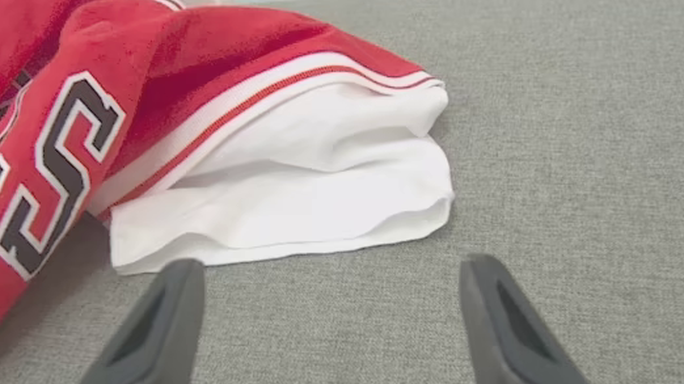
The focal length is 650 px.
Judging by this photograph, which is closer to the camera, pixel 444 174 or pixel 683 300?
pixel 683 300

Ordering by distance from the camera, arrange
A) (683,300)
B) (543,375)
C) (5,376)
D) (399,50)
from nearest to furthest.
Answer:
(543,375) → (683,300) → (5,376) → (399,50)

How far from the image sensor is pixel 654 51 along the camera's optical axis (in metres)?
0.306

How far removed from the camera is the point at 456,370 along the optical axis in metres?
0.189

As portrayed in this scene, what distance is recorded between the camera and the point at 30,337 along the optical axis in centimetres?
22.9

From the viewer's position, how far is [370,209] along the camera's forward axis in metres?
0.237

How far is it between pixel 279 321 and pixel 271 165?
72 millimetres

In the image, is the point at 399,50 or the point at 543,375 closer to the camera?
the point at 543,375

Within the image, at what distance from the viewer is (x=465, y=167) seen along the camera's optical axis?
0.257m

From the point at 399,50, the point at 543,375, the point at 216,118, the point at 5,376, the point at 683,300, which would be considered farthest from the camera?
the point at 399,50

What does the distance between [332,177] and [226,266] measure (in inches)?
2.14

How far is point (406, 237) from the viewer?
22.9cm

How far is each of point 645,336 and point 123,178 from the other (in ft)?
0.638

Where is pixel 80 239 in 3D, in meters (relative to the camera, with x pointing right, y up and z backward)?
(-0.106, -0.019, -0.262)

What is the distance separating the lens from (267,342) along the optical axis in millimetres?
208

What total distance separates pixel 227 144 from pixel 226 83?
24 mm

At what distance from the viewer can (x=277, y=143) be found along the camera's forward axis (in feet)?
0.826

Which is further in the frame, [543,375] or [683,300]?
[683,300]

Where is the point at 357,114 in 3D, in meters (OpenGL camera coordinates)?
(0.006, 0.030, -0.251)

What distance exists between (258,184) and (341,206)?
37 millimetres

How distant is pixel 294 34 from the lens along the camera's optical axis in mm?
266

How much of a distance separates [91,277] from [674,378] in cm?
20.4

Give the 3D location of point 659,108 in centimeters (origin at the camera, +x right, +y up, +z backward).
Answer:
(13.3, 3.5, -26.8)
